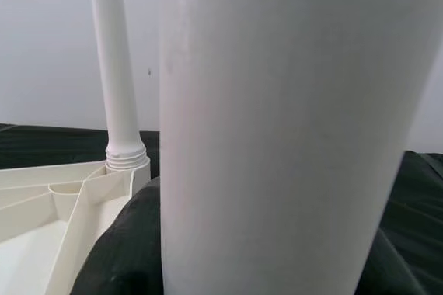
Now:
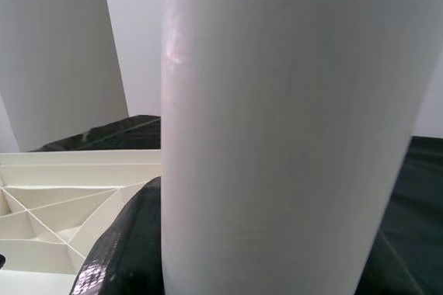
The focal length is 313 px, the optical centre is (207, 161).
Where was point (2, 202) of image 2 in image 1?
out of view
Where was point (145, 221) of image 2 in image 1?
on the gripper
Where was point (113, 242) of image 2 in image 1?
on the gripper
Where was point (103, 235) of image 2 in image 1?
on the gripper
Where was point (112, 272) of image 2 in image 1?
on the gripper
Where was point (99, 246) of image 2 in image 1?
on the gripper
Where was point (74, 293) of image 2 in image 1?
on the gripper
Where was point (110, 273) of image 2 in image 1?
on the gripper
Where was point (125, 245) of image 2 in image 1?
on the gripper
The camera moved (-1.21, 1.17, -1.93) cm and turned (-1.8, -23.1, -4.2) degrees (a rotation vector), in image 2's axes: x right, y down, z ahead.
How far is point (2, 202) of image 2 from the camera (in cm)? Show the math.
Same point in image 1: out of view, so can't triangulate
Estimated depth ~ 38.2 cm
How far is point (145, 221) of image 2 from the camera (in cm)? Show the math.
Same point in image 1: it moves with the camera, so can't triangulate
Estimated depth ~ 6.5 cm
